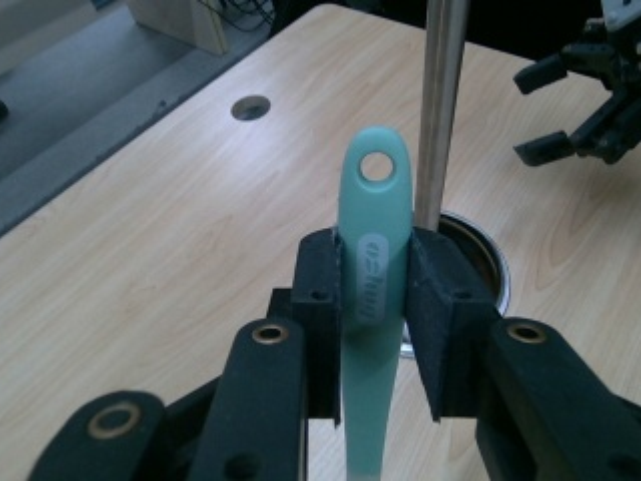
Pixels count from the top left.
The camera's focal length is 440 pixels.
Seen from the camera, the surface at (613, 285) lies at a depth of 13.5 in.
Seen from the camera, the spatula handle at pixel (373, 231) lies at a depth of 3.8 in.
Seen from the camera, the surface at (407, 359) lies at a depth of 13.0 in.
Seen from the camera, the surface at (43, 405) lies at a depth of 13.6 in.
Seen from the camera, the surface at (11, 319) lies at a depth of 15.6 in.
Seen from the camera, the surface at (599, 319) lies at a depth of 13.0 in.
